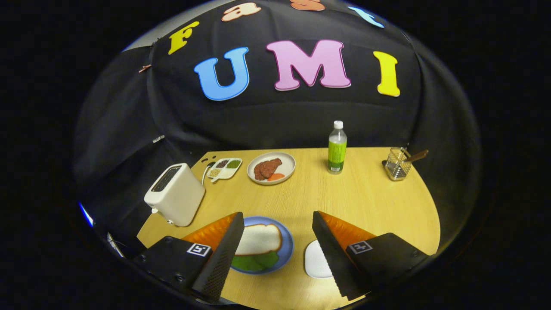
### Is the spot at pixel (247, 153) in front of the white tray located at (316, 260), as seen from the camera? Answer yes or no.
No.

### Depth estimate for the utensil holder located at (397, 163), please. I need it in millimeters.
397 mm.

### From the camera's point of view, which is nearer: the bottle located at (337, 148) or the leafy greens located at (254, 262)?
The leafy greens, it seems.

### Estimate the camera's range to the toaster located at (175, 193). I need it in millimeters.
Estimated at 340 mm.

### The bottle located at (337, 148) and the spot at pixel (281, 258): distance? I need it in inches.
Best guess: 15.8 in.

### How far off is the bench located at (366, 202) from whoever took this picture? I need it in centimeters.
Around 37.1 cm.

